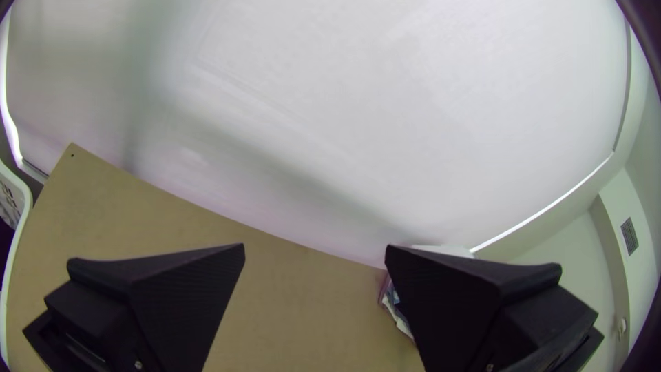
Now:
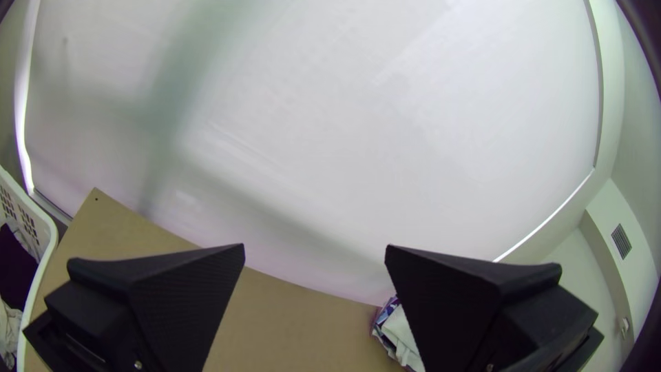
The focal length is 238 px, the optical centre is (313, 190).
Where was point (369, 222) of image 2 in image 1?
[386, 175]
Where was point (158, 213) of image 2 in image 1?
[145, 168]
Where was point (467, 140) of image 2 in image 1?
[501, 91]
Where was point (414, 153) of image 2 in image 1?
[443, 97]
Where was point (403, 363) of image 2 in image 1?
[411, 336]
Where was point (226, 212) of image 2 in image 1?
[219, 161]
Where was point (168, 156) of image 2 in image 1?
[150, 98]
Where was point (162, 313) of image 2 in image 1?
on the gripper
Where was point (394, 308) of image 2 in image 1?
hidden
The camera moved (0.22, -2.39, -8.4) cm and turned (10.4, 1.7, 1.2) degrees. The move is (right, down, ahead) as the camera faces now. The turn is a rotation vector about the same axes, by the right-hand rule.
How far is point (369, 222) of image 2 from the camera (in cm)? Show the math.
In image 1: (386, 175)
Lens distortion: small
Corrected for the turn = (386, 175) rotated by (-10.4, -1.7, -1.2) degrees = (379, 217)
Parallax in x = 379 - 369 = 10 px
Pixels from centre = 379 - 313 = 66 px
Depth = (focal length * move right - pixels from centre * move ahead) / parallax = (238 * 0.22 - 66 * (-8.4)) / 10 = (52.36 - (-554.4)) / 10 = 606.76 / 10 = 60.7 cm
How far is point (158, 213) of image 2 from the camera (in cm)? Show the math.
In image 1: (145, 168)
Lens distortion: too large to triangulate
Estimated depth ≈ 52.2 cm
